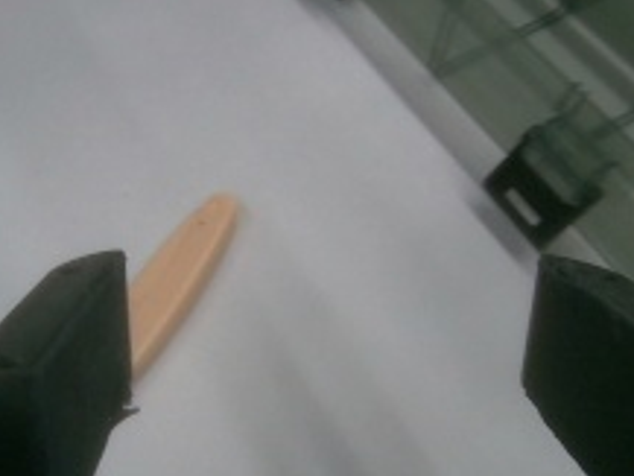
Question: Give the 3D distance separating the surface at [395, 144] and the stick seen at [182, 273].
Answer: ~8.3 centimeters

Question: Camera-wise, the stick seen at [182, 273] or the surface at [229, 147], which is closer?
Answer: The stick seen at [182, 273] is in front.

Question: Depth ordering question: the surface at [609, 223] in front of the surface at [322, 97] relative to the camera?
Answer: yes

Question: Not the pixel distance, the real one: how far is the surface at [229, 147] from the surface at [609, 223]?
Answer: Somewhere around 11.5 centimeters.

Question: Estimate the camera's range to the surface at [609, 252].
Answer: The depth is 19.0 centimeters.

